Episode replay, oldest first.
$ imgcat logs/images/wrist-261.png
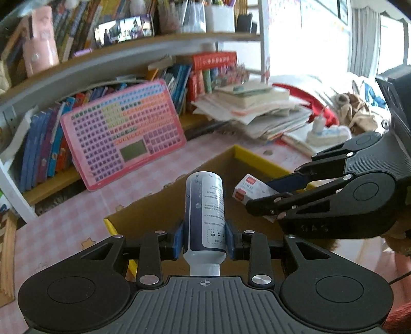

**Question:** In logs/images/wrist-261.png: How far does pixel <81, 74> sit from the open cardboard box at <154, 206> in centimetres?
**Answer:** 56.5

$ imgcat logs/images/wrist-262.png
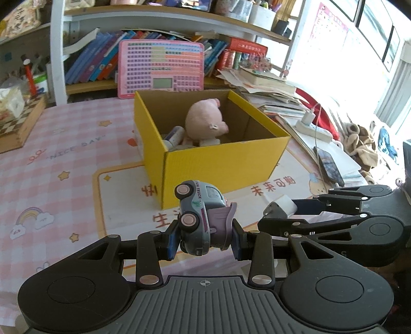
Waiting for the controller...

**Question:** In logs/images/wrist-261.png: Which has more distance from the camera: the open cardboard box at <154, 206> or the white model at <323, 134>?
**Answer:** white model

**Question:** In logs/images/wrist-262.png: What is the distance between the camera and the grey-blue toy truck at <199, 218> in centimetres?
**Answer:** 12.7

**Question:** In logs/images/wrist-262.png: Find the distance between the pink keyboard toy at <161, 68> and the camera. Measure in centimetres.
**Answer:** 58.7

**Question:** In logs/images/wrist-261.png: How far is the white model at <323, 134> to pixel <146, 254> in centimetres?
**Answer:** 60.3

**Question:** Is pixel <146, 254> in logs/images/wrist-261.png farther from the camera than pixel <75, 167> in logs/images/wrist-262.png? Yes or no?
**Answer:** no

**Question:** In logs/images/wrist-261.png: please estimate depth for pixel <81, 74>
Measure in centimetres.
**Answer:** 47.8

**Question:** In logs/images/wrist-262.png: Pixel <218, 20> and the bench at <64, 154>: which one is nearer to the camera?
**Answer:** bench at <64, 154>

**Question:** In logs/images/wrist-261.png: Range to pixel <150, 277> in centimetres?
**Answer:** 6.2

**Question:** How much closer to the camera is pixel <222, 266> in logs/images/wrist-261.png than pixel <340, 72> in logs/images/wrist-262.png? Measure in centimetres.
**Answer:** 101.1

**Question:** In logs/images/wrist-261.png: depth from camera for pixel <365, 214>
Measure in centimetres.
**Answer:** 7.2

